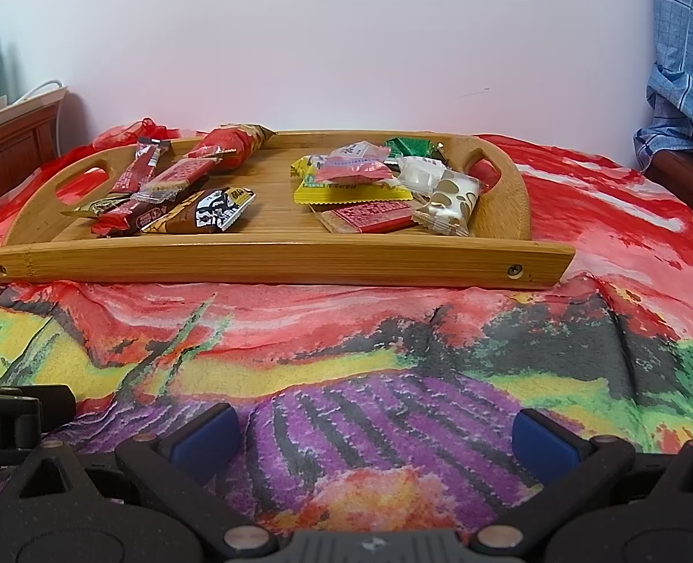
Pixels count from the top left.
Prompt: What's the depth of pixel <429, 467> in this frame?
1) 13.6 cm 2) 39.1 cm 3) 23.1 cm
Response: 1)

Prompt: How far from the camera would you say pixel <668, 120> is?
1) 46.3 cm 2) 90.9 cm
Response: 1)

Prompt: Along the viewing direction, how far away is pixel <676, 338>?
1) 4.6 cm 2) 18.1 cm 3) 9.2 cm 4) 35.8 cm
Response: 2)

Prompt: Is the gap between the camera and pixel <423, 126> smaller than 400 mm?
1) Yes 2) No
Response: 2)

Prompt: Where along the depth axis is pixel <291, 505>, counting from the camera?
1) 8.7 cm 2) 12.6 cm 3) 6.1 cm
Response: 2)

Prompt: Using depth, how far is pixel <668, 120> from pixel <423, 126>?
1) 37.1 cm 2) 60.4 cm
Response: 1)

